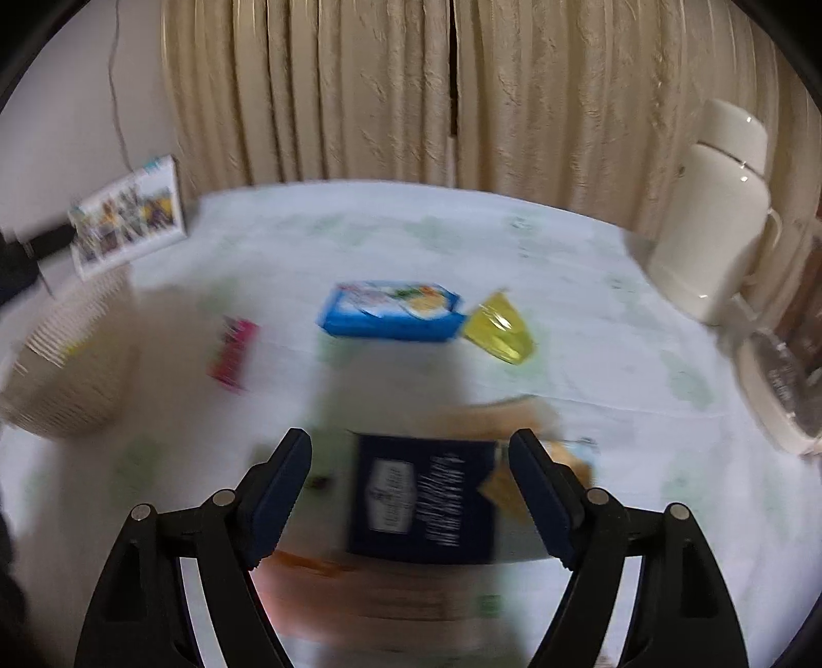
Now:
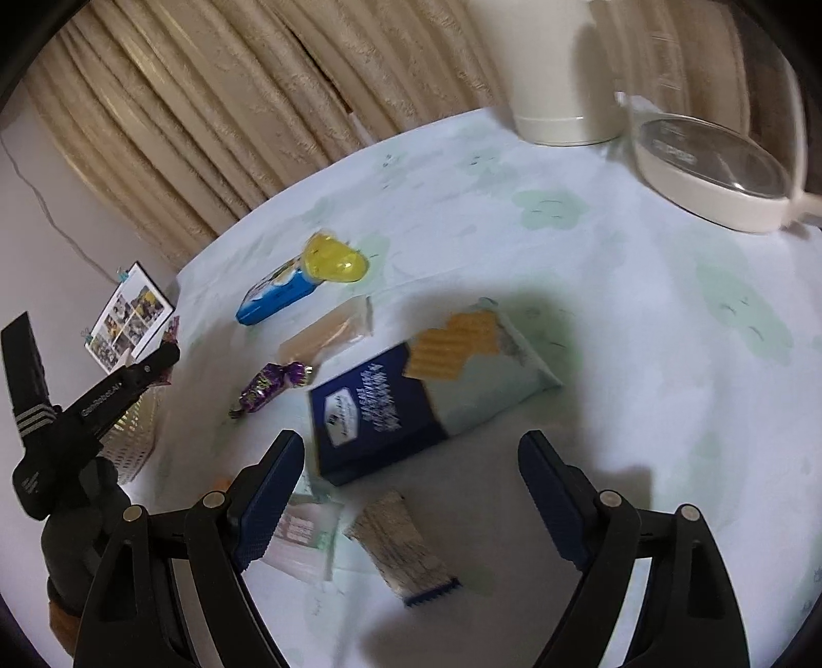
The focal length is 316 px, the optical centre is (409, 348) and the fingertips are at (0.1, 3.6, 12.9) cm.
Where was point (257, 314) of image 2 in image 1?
[359, 331]
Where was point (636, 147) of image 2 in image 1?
[745, 355]
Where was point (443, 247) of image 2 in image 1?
[610, 377]
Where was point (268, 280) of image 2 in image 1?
[389, 296]
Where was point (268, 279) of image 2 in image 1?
[387, 294]
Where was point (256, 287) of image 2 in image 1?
[359, 291]
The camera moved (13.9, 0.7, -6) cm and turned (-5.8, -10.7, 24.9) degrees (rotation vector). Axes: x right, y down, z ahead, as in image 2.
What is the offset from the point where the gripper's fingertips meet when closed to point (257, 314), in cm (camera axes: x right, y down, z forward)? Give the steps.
In image 1: (359, 331)
Lens distortion: too large to triangulate
Depth: about 27.1 cm
Right of the camera: about -14.3 cm
Down from the camera: about -3.2 cm
Offset = (right, down, depth) - fingertips = (-14.3, -3.2, 27.1) - (0.1, 3.6, 12.9) = (-14.4, -6.8, 14.2) cm
Is that point where the fingertips would close? no
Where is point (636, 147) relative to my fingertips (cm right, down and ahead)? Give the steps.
In image 1: (745, 355)
Lens distortion: too large to triangulate
Depth: about 15.2 cm
Right of the camera: about 16.9 cm
Down from the camera: about -14.9 cm
Offset = (right, down, depth) - fingertips = (16.9, -14.9, 15.2) - (0.1, 3.6, 12.9) = (16.8, -18.5, 2.3) cm
Is that point where the fingertips would close? no
